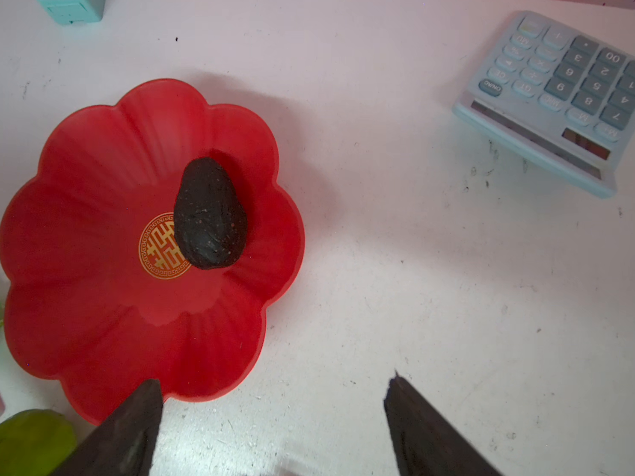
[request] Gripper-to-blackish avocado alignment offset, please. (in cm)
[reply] Approximately 5.4 centimetres to the left and 0.1 centimetres up.
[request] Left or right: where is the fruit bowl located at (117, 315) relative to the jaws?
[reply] Left, judging by the image.
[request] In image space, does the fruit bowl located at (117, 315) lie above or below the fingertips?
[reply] In the image, the fruit bowl located at (117, 315) is above the fingertips.
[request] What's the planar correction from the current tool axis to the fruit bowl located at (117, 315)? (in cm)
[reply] To line the gripper up with the fruit bowl located at (117, 315) in its own frame, it should move 14.7 centimetres to the left and 9.4 centimetres down.
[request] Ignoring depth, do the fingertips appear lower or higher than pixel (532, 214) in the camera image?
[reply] In the camera image, the fingertips appear lower than pixel (532, 214).
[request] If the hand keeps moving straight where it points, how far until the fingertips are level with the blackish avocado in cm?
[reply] 13.9 centimetres ahead.
